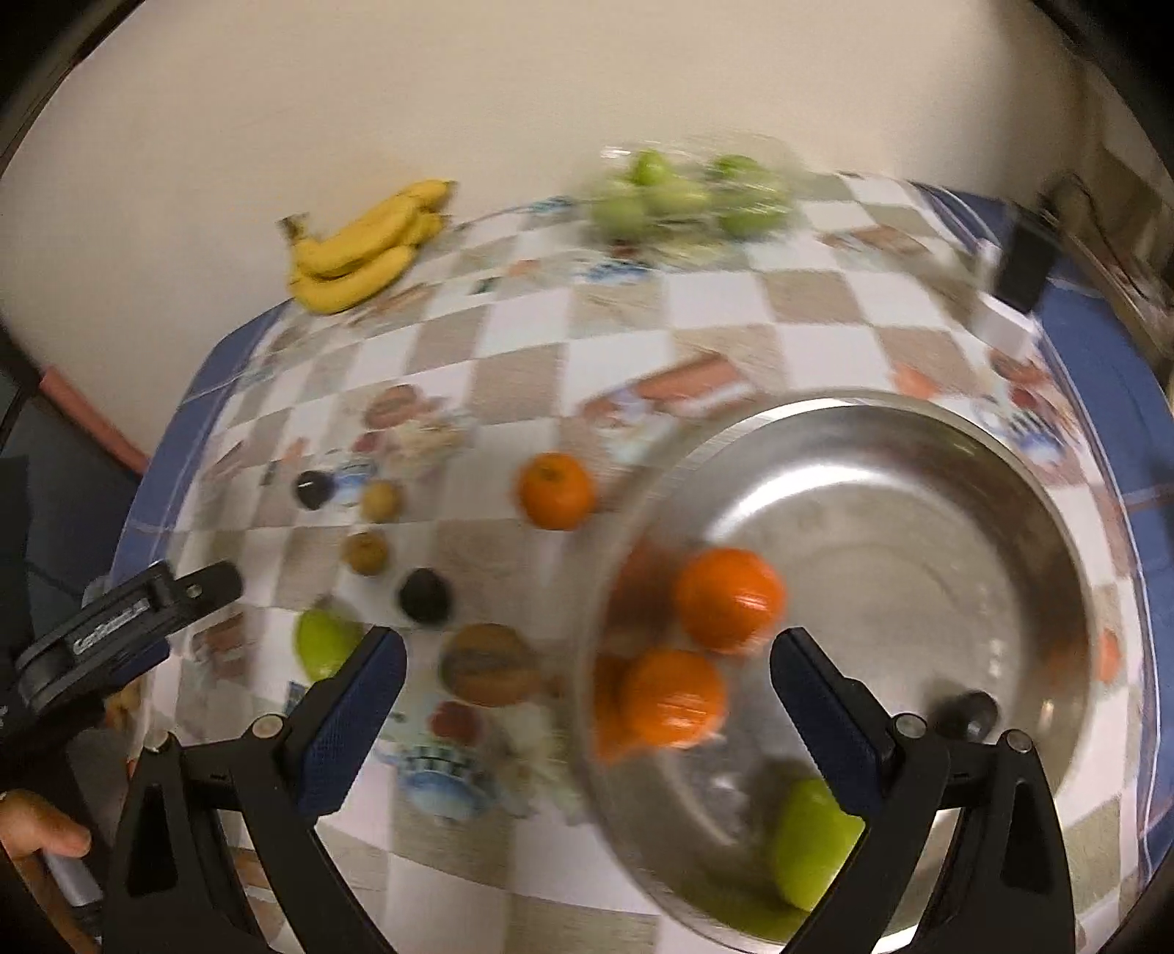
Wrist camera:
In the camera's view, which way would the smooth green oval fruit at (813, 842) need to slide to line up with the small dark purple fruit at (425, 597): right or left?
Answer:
left
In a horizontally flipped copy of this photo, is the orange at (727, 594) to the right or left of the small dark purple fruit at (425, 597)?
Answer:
left
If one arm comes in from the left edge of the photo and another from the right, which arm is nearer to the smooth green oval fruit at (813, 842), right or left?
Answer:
right
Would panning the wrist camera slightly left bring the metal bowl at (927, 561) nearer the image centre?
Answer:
no
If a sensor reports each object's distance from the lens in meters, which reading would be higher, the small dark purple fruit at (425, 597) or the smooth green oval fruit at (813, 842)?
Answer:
the small dark purple fruit
